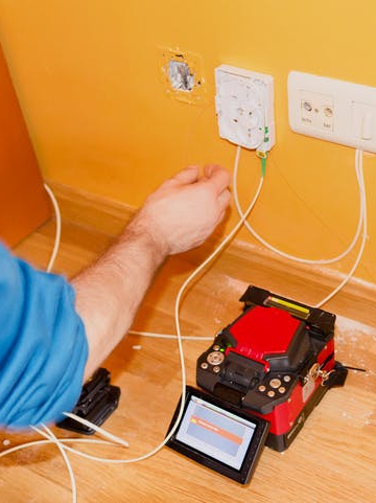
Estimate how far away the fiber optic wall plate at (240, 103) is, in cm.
96.5
